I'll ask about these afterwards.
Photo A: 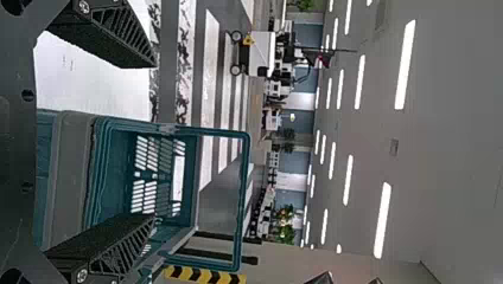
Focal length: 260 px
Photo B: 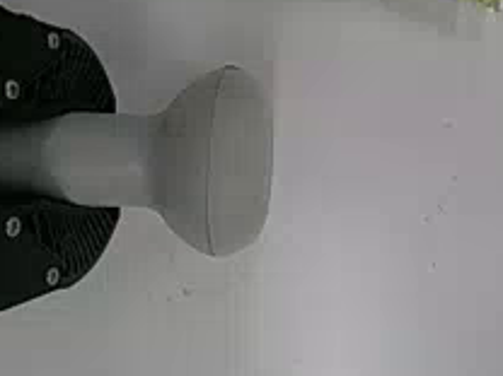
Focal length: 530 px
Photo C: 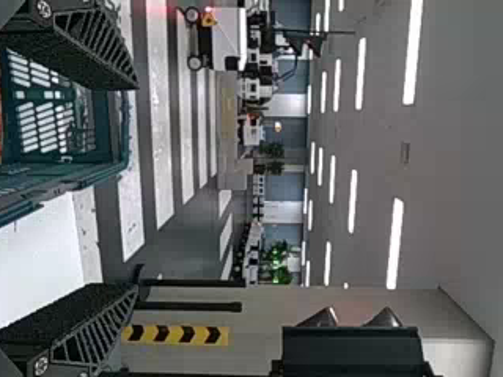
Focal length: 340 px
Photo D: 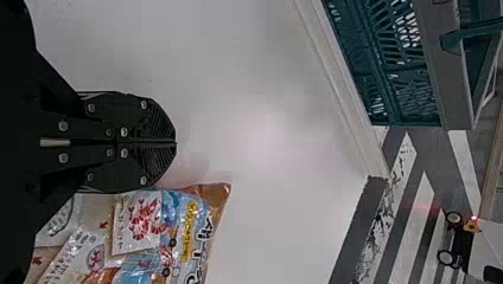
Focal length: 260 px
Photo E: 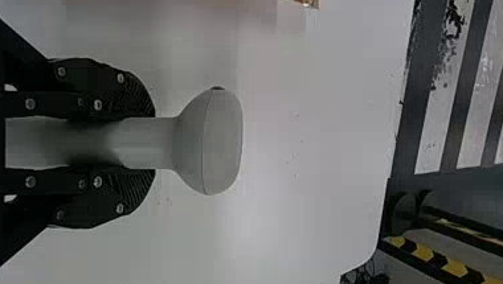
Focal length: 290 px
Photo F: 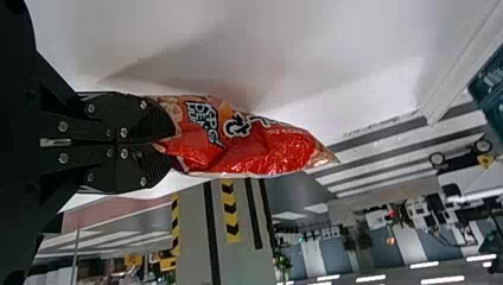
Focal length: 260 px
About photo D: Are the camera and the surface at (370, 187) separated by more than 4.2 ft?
yes
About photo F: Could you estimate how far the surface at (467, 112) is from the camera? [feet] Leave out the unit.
8.2
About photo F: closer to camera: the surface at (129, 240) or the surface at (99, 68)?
surface at (99, 68)
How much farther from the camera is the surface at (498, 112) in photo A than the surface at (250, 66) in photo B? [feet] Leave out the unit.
5.8
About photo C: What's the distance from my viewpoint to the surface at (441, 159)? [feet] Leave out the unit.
10.3
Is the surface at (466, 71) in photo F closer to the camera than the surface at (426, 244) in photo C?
yes
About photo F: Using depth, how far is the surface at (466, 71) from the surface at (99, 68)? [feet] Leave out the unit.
1.4
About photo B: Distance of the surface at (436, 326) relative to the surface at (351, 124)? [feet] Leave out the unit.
0.5
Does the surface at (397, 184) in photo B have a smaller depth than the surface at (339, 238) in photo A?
yes
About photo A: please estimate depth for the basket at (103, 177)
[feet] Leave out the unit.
0.7
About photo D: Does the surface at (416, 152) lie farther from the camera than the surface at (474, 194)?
no
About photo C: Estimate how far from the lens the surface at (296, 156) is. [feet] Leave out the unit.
42.6
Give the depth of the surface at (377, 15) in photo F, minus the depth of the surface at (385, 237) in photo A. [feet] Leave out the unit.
-11.9
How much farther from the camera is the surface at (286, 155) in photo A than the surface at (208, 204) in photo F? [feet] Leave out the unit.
37.2
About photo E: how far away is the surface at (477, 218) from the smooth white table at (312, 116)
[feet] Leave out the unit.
12.2
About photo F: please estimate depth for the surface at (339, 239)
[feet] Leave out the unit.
40.1
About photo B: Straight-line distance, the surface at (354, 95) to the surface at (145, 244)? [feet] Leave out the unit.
0.5
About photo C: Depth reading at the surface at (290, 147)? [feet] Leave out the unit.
42.6
